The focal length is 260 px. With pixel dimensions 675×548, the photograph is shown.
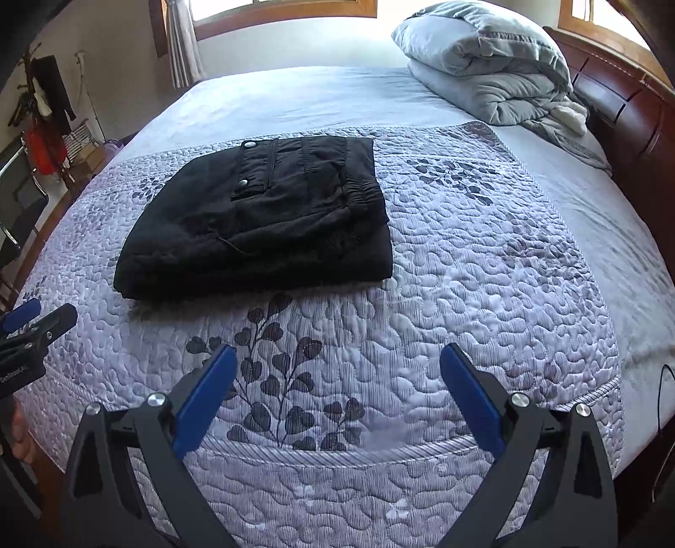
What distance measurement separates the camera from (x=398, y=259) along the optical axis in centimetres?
29.2

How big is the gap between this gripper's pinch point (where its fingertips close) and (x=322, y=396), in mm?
112

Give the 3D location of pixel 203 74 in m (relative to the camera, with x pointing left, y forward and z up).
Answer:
(0.996, 1.270, 1.504)

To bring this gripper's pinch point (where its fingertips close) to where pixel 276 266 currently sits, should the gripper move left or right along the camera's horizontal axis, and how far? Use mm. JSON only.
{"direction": "left", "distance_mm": 59}

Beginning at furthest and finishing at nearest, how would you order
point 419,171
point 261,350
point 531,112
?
point 531,112 > point 419,171 > point 261,350

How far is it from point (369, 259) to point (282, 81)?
41.80 inches

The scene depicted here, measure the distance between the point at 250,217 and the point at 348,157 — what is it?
12.9cm

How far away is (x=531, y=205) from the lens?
1.191ft

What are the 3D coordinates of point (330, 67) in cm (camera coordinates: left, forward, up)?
(4.0, 99.9, 107.0)

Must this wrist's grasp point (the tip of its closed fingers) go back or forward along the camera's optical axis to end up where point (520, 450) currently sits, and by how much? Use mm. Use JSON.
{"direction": "back", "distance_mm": 83}

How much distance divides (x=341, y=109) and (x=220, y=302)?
0.645 metres

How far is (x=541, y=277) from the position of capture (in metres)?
0.270

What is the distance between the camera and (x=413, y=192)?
1.245ft

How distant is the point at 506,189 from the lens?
386 millimetres

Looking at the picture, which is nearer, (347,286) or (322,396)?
(322,396)

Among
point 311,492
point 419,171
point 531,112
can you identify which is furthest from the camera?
point 531,112

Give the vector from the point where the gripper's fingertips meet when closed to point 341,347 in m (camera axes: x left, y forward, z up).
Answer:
(-0.002, 0.111, -0.029)

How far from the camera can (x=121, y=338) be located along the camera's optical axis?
23.6 centimetres

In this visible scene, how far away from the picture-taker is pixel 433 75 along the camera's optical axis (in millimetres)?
700

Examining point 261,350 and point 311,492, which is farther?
point 261,350

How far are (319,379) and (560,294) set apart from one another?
323 millimetres

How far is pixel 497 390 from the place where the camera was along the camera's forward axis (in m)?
0.077

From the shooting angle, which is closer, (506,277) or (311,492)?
(311,492)

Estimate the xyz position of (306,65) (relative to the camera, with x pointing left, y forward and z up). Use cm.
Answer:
(22.6, 134.8, 148.0)

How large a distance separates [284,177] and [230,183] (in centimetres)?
7.3

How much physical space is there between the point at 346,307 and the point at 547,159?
2.273ft

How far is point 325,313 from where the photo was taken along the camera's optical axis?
0.260m
